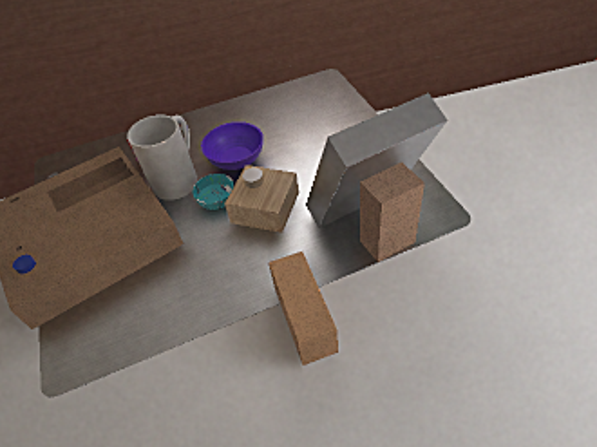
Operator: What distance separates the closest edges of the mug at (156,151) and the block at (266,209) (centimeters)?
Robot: 8.3
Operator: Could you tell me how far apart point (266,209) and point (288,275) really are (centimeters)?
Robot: 12.4
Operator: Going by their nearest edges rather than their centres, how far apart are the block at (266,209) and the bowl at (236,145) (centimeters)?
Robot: 1.7
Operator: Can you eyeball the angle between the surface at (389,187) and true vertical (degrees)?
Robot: 89
